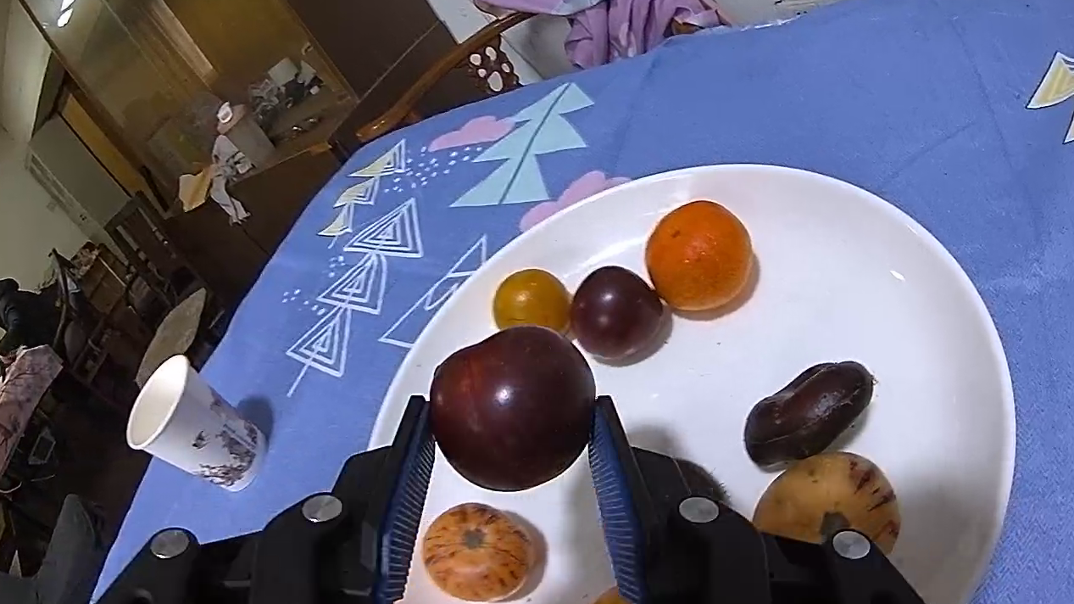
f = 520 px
Query: For someone facing the lens head-on, which arm, right or left, could reach the white plate at (926, 244) without crossing their body?
Result: left
Query: Should the operator aim the camera further right or left to frame the white plate at (926, 244) in the middle?
Result: right
Query: For an observer way out past the dark red plum at (512, 407) and the small plum at (616, 314), facing the camera, which would be the foreground object, the dark red plum at (512, 407) or the small plum at (616, 314)?
Result: the small plum
